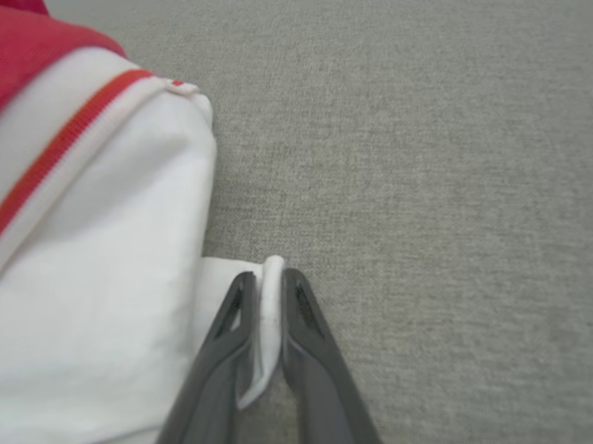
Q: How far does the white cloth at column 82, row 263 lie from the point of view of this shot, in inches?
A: 3.1
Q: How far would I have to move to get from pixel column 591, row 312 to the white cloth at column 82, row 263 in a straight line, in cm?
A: 11.6
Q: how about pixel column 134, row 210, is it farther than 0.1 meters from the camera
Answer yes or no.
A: No
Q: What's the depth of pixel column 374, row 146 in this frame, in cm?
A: 12.8
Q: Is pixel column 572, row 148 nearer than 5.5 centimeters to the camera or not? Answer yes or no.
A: No
